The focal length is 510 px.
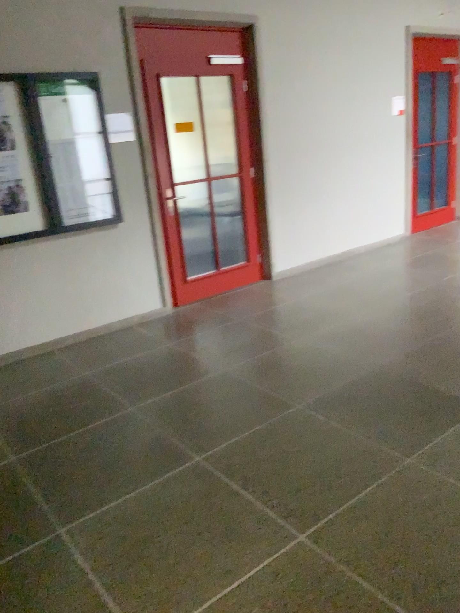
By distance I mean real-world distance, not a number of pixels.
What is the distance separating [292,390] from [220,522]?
115cm

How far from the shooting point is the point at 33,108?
3.64 metres

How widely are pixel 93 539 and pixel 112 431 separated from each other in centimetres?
79

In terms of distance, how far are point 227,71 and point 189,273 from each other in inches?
74.6

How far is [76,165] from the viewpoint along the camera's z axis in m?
3.92

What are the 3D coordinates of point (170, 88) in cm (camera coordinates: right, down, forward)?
(-50, -181, 438)

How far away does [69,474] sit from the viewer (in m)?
2.42

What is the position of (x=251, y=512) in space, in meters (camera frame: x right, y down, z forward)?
(0.09, 0.86, 2.07)

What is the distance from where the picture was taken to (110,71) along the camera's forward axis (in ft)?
13.0

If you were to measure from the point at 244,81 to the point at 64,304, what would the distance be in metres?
2.67

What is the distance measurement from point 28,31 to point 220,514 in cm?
339

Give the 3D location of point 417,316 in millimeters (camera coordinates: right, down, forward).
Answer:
(1474, 128, 4008)

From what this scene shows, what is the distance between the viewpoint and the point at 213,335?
4.01m

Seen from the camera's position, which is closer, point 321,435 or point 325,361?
point 321,435

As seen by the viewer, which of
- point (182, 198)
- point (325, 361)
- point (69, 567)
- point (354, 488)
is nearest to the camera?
point (69, 567)

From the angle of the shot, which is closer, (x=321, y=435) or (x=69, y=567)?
(x=69, y=567)

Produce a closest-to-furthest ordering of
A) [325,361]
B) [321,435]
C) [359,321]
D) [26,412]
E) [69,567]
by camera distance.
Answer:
[69,567]
[321,435]
[26,412]
[325,361]
[359,321]

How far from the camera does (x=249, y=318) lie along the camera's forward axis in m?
4.30

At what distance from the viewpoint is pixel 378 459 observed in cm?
233

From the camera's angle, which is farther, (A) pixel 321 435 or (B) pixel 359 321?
(B) pixel 359 321

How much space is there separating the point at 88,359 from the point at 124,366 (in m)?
0.35

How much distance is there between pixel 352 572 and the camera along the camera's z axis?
1746 mm

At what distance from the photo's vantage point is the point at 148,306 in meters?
4.58
